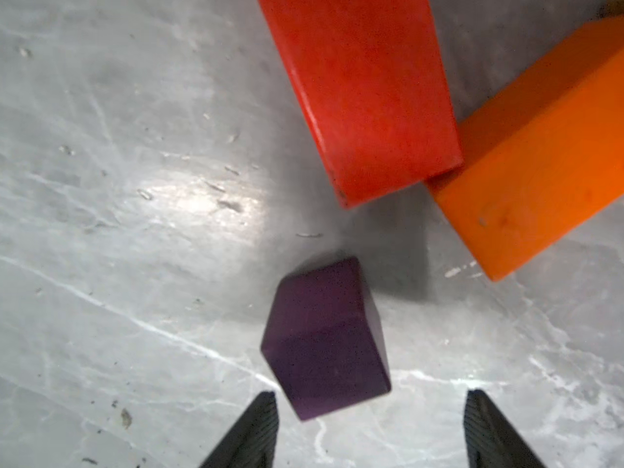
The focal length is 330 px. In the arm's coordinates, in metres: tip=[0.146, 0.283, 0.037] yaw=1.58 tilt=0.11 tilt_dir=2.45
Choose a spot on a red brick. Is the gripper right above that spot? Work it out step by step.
Red brick: pixel (356, 63)
Spot straight below the gripper: (358, 411)
Error right in the image ≈ -0.001 m
Error up in the image ≈ 0.085 m
Image right, in the arm's axes = (cos(yaw), sin(yaw)) = (cos(1.58), sin(1.58)) = (-0.009, 1.000)
Image up, in the arm's axes = (-sin(yaw), cos(yaw)) = (-1.000, -0.009)
Move = error right · image right + error up · image up = -0.001 · (-0.009, 1.000) + 0.085 · (-1.000, -0.009) = (-0.085, -0.002) m
Goal = tip + move = (0.146, 0.283) + (-0.085, -0.002) = (0.061, 0.281) m
Distance to move = √((-0.085)² + (-0.002)²) = 0.085 m
Lined up (within 0.02 m)? 0.085 ≥ 0.02, so no
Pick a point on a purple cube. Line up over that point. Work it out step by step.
Purple cube: pixel (324, 342)
Spot straight below the gripper: (358, 411)
Error right in the image ≈ -0.009 m
Error up in the image ≈ 0.023 m
Image right, in the arm's axes = (cos(yaw), sin(yaw)) = (cos(1.58), sin(1.58)) = (-0.009, 1.000)
Image up, in the arm's axes = (-sin(yaw), cos(yaw)) = (-1.000, -0.009)
Move = error right · image right + error up · image up = -0.009 · (-0.009, 1.000) + 0.023 · (-1.000, -0.009) = (-0.023, -0.009) m
Goal = tip + move = (0.146, 0.283) + (-0.023, -0.009) = (0.123, 0.274) m
Distance to move = √((-0.023)² + (-0.009)²) = 0.025 m
Lined up to begin with (within 0.02 m)? 0.025 ≥ 0.02, so no
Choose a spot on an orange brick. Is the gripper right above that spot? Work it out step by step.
Orange brick: pixel (574, 139)
Spot straight below the gripper: (358, 411)
Error right in the image ≈ 0.049 m
Error up in the image ≈ 0.072 m
Image right, in the arm's axes = (cos(yaw), sin(yaw)) = (cos(1.58), sin(1.58)) = (-0.009, 1.000)
Image up, in the arm's axes = (-sin(yaw), cos(yaw)) = (-1.000, -0.009)
Move = error right · image right + error up · image up = 0.049 · (-0.009, 1.000) + 0.072 · (-1.000, -0.009) = (-0.072, 0.048) m
Goal = tip + move = (0.146, 0.283) + (-0.072, 0.048) = (0.074, 0.331) m
Distance to move = √((-0.072)² + 0.048²) = 0.087 m
Lined up (within 0.02 m)? 0.087 ≥ 0.02, so no
